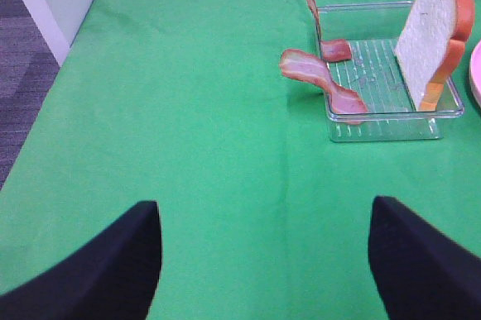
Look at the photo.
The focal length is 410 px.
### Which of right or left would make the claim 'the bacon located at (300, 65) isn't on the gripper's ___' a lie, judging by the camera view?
right

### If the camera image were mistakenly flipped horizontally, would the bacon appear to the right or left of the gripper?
left

